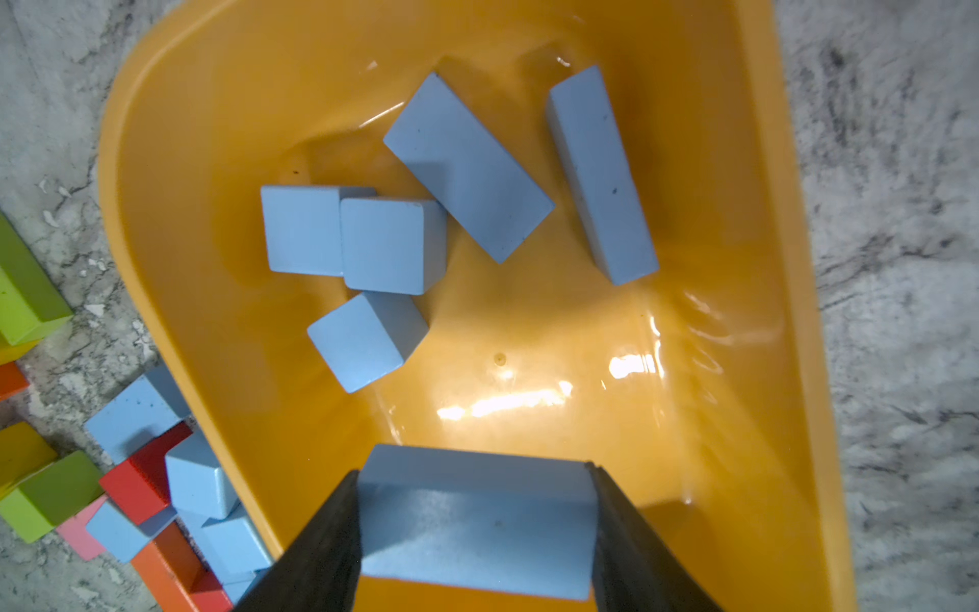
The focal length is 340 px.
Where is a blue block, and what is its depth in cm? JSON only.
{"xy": [440, 141], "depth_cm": 12.0}
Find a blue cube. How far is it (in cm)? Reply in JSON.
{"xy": [368, 336], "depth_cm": 12.7}
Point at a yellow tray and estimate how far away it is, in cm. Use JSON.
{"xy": [664, 377], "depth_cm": 14.4}
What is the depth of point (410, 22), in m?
0.099
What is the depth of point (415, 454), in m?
0.088
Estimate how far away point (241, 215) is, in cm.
12.5
